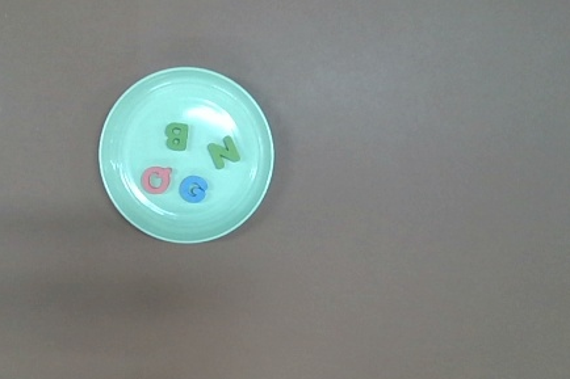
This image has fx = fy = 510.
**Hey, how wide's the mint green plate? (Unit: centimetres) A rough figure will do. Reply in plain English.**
The mint green plate: about 20 cm.

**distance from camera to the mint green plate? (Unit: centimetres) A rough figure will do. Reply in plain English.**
The camera is 59 cm from the mint green plate.

